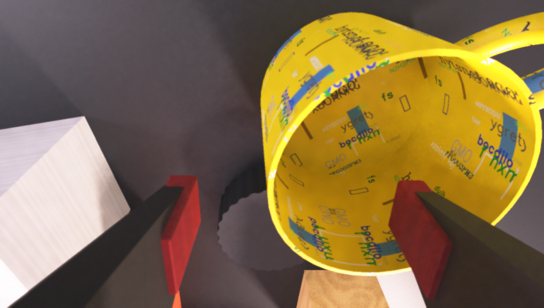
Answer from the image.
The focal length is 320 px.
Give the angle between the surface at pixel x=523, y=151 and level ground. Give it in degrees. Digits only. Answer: 90
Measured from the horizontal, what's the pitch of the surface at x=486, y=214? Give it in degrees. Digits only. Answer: 90
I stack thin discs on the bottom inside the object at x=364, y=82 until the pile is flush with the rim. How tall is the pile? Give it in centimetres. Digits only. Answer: 5.6
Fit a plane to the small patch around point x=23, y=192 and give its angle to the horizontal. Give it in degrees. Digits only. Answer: 90
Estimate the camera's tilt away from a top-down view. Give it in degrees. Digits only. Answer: 31
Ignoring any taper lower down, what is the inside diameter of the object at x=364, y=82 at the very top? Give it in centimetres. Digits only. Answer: 7.1
